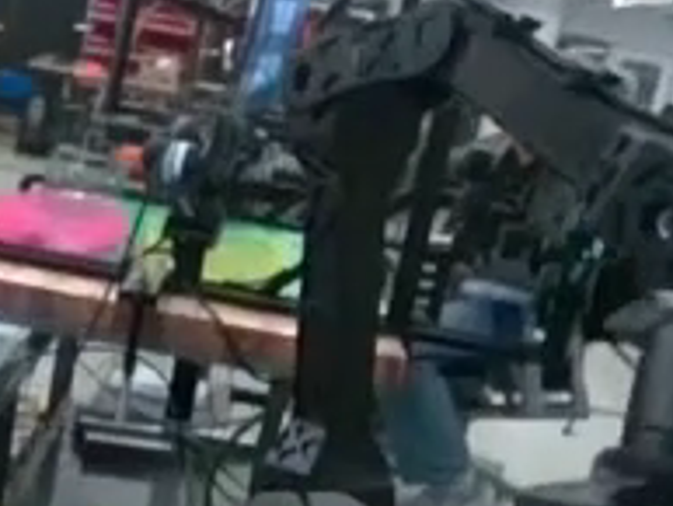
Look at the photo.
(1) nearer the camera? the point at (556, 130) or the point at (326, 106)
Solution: The point at (556, 130) is in front.
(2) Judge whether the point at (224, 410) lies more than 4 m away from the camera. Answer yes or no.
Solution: no
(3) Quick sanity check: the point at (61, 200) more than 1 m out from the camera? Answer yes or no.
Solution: yes
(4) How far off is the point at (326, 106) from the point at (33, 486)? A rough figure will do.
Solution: roughly 2.1 m
